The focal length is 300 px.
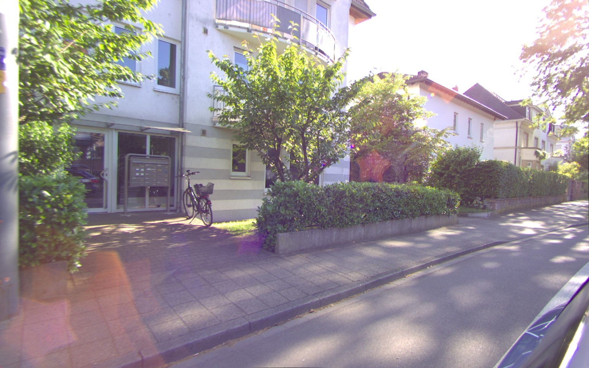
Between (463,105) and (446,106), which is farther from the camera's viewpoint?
(463,105)

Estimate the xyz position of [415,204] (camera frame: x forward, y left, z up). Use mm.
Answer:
(8219, -3370, -617)

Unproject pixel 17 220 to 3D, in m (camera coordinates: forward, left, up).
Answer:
(3.06, 2.75, -0.39)

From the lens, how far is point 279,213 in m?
5.57

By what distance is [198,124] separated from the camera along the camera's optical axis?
871 centimetres

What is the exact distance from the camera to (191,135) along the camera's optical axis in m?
8.58

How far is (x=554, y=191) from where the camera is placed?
2035 centimetres

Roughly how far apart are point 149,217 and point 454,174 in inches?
519

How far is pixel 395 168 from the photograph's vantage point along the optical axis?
64.0 ft

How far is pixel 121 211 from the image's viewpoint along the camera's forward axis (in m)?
7.89

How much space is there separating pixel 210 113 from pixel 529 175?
1586 centimetres

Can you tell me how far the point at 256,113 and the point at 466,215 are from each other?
10755 mm

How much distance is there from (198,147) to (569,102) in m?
31.2

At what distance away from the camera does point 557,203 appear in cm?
2022

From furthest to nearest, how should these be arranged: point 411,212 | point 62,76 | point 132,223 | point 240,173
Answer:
1. point 240,173
2. point 411,212
3. point 132,223
4. point 62,76

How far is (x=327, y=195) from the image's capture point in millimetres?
6381

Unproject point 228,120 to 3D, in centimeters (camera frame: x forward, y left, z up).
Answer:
(786, 160, 148)

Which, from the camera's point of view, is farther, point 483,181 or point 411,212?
point 483,181

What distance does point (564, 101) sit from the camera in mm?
26030

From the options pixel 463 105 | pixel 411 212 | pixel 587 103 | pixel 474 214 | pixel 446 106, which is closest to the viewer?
pixel 411 212

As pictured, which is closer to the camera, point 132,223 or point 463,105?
point 132,223

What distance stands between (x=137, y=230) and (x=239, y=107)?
3.13 meters

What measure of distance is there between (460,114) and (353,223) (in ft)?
65.4
